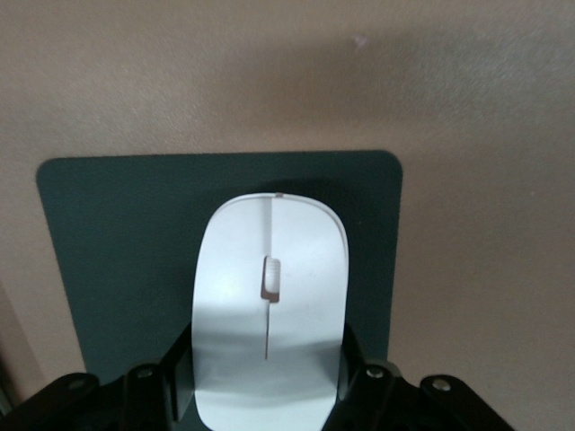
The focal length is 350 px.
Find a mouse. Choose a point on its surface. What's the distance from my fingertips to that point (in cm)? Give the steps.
Where the fingertips would meet: pixel (268, 350), depth ≈ 16.4 cm
Mouse: pixel (270, 283), depth ≈ 12.5 cm
Forward = object depth - fingertip depth = 12.5 - 16.4 = -3.9 cm
Right of the fingertips ≈ 0.3 cm
Down from the fingertips ≈ -3.9 cm
Total distance = sqrt(forward^2 + right^2 + down^2) = sqrt((-3.9)^2 + 0.3^2 + (-3.9)^2) = 5.5 cm
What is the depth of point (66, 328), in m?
0.180
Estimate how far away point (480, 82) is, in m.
0.142
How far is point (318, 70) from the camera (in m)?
0.141
